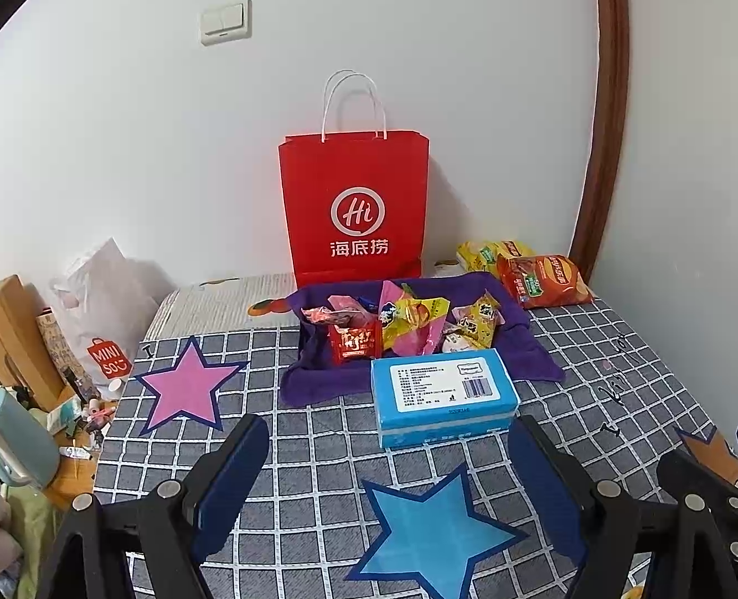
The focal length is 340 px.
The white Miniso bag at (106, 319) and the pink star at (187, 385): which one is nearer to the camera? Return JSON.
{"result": "pink star"}
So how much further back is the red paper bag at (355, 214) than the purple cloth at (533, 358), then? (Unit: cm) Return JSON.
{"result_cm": 10.7}
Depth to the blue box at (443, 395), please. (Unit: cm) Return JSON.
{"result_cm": 34.4}
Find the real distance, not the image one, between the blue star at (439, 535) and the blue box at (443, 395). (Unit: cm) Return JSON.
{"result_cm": 14.7}
